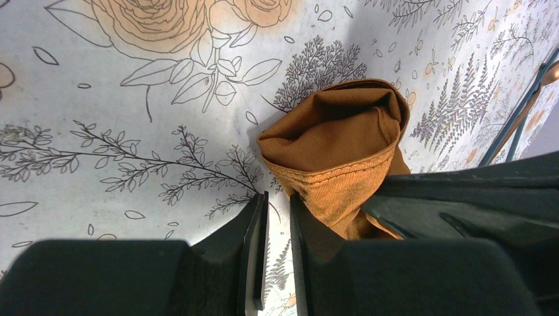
Input: From the camera, how far is the cloth at (329, 147)?
1. 7.3cm
2. 12.7cm
3. 22.3cm
Output: 2. 12.7cm
Input: The cloth at (329, 147) on the left side of the tool?
1. No
2. Yes
Output: 1. No
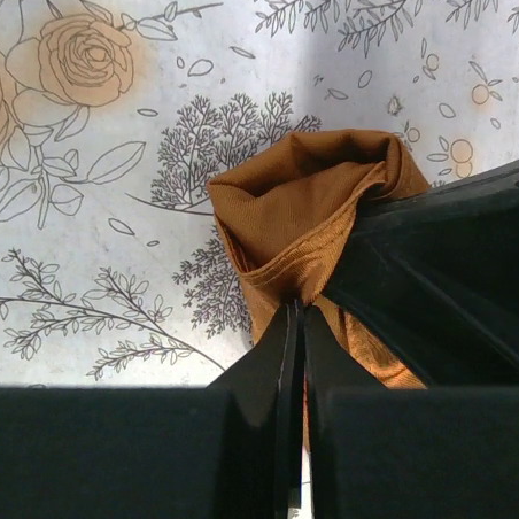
Input: From the camera, how far is the cloth at (287, 196)?
1. 15.0cm
2. 21.5cm
Output: 1. 15.0cm
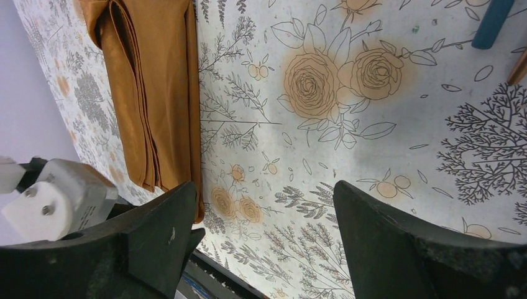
Input: From the camera, how far is the cloth at (142, 31)?
1. 10.1cm
2. 16.0cm
3. 25.3cm
Output: 3. 25.3cm
